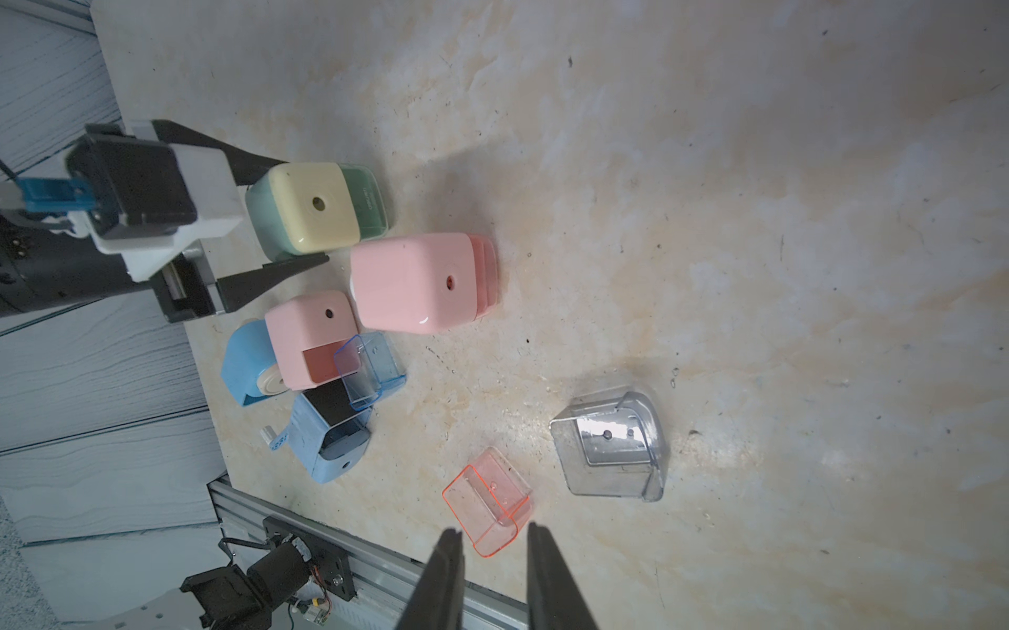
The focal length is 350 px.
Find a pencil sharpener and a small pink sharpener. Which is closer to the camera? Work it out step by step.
Pencil sharpener: pixel (317, 208), depth ≈ 23.7 cm
Small pink sharpener: pixel (422, 281), depth ≈ 19.5 cm
Depths: 19.5 < 23.7
Closer to the camera: small pink sharpener
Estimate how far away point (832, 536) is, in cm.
18.8
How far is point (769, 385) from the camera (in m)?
0.186
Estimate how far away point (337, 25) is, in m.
0.283
